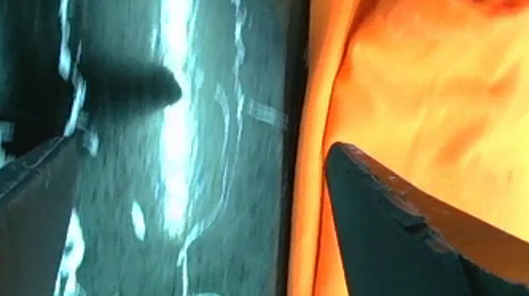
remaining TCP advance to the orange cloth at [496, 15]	2.5in
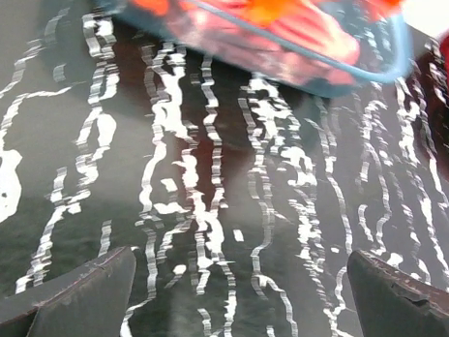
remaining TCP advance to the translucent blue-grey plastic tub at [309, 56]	9.5in
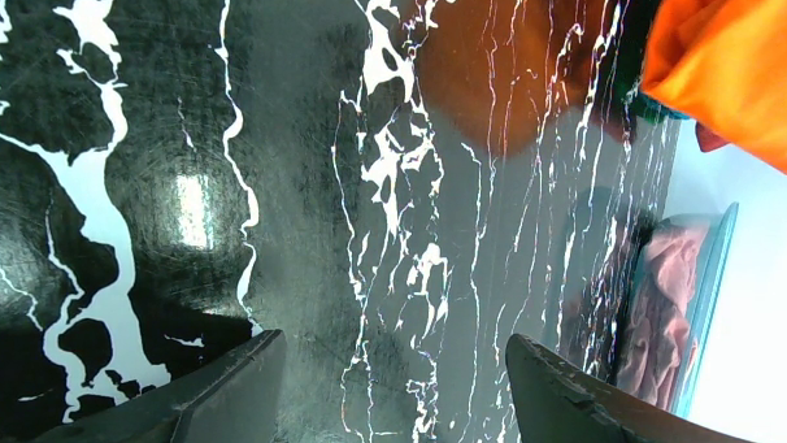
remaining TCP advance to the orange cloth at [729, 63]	10.1in
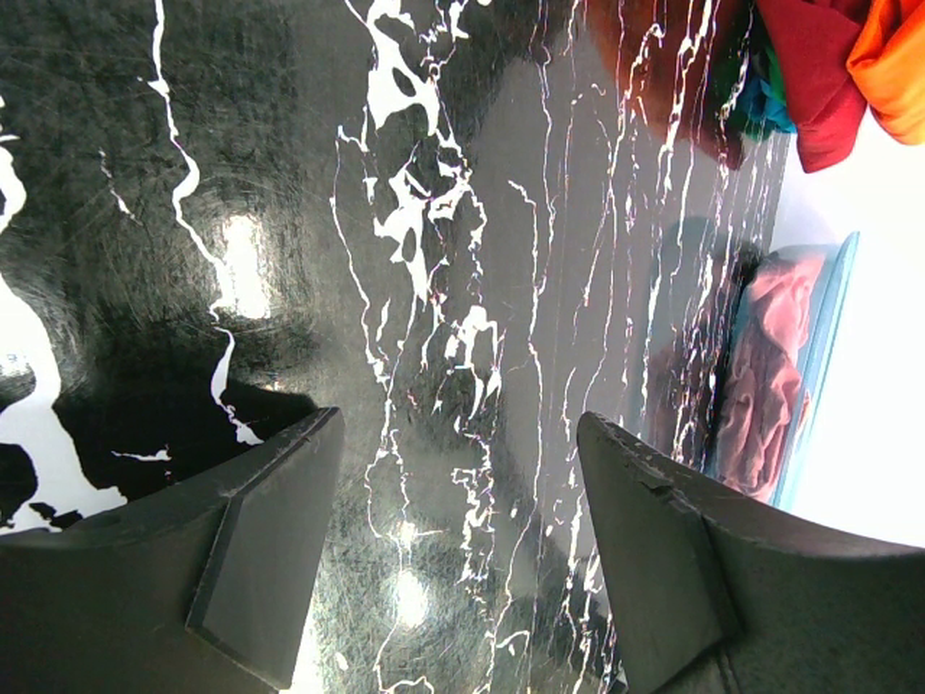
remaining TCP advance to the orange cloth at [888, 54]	11.5in
